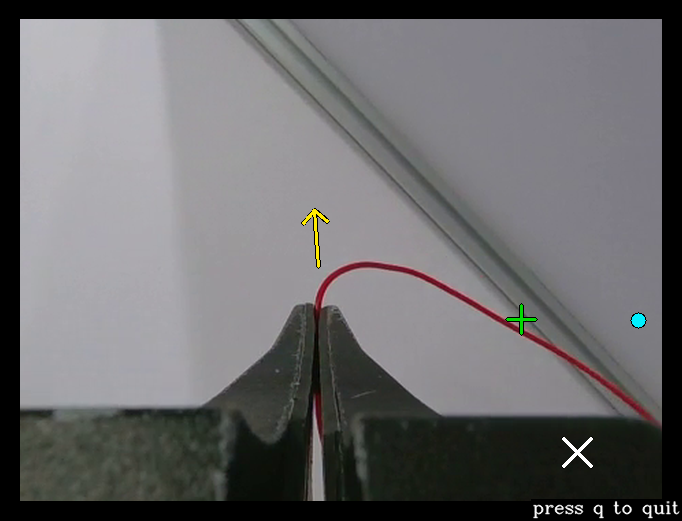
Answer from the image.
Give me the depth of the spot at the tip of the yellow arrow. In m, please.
0.494

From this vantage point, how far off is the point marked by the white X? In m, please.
0.033

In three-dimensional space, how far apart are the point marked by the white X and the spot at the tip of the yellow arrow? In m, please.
0.467

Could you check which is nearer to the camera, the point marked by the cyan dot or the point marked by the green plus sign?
point marked by the cyan dot

